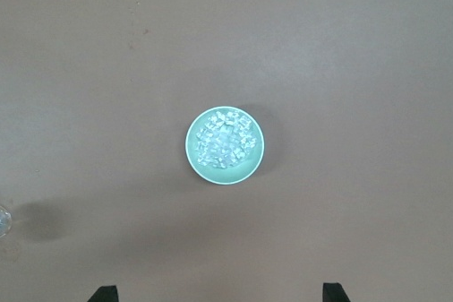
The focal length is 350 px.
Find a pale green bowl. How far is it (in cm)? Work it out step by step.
Pixel: (230, 176)
Opposite edges: (185, 145), (264, 145)
Apparent size = 264 − 185 = 79 px
Real size ≈ 13.6 cm
Distance = focal length × real size / apparent size = 350 × 13.6 / 79 = 60.3 cm
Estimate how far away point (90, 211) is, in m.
0.67
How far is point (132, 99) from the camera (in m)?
0.63
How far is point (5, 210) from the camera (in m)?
0.67
